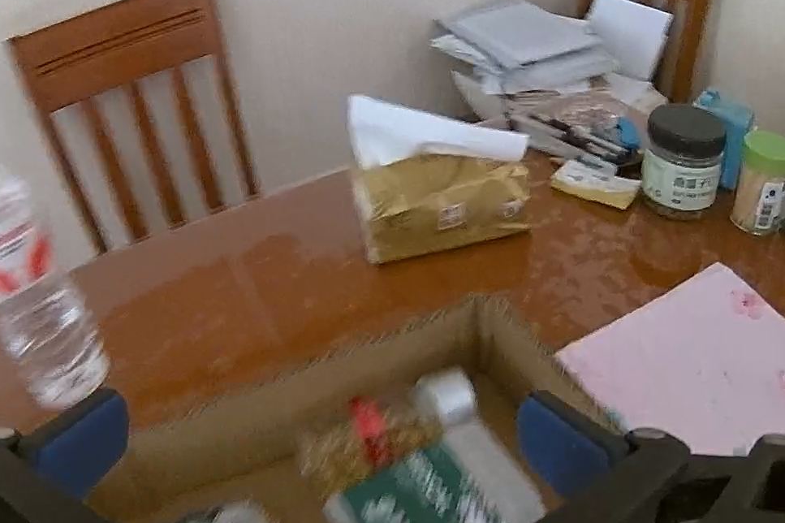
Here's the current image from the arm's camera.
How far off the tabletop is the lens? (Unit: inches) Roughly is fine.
11 inches
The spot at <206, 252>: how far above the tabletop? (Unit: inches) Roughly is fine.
0 inches
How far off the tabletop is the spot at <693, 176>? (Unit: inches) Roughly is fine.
2 inches
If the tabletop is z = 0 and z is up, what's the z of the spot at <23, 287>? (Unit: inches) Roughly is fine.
4 inches
